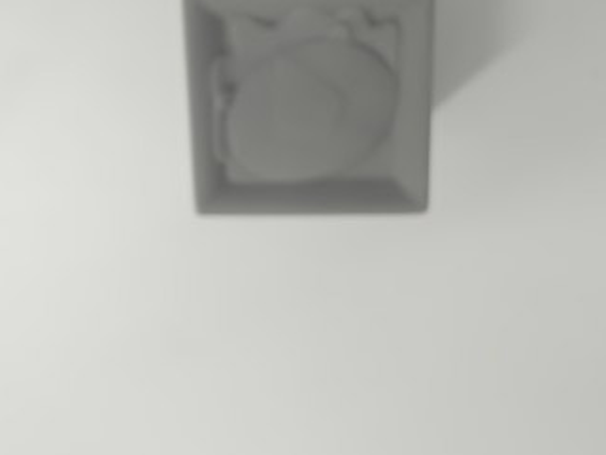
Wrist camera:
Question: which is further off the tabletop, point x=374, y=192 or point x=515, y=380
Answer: point x=374, y=192

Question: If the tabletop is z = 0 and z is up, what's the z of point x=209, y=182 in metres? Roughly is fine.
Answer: 0.05

